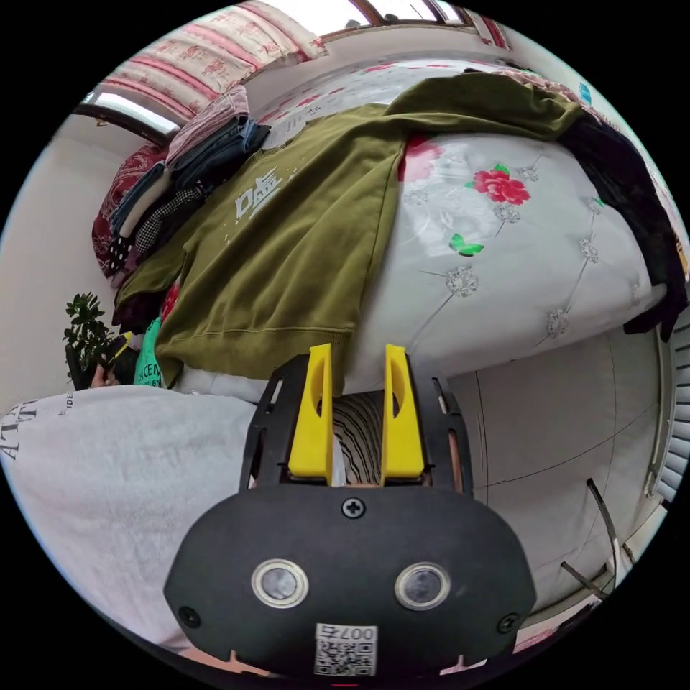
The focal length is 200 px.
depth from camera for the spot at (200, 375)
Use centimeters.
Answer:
48
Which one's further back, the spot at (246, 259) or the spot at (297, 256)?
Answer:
spot at (246, 259)
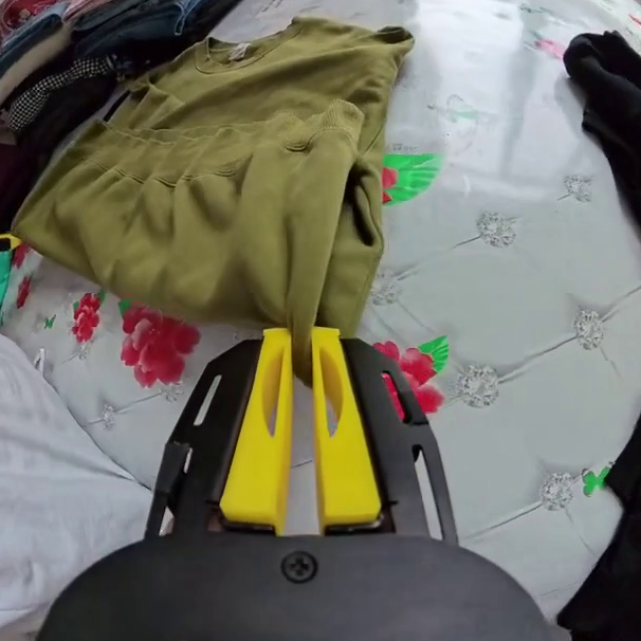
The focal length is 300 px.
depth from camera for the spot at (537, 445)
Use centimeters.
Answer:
26
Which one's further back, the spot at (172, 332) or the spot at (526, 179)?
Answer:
spot at (172, 332)
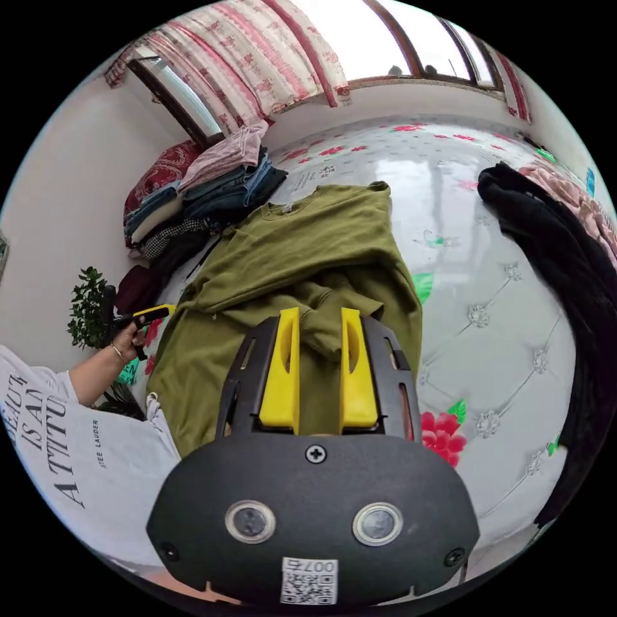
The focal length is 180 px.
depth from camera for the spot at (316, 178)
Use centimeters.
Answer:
79
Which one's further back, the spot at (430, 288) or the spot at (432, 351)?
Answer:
spot at (430, 288)
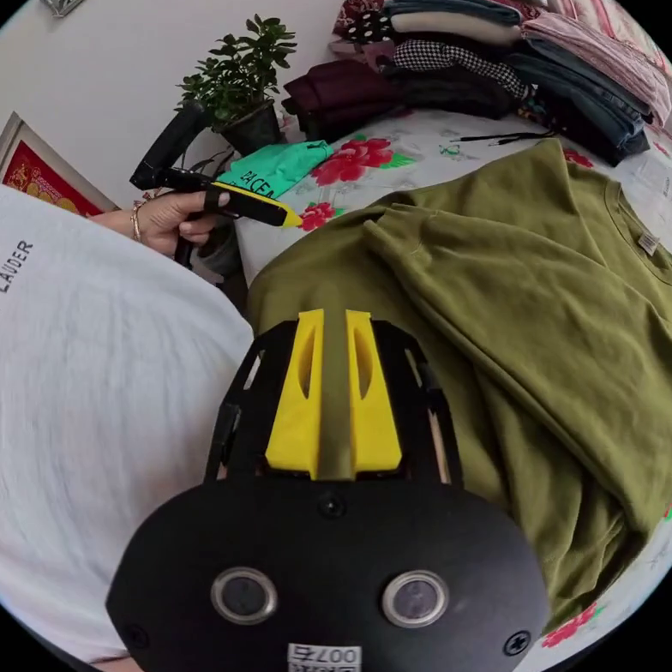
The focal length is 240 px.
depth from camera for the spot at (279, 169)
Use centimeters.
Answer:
64
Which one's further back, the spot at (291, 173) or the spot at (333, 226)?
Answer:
spot at (291, 173)
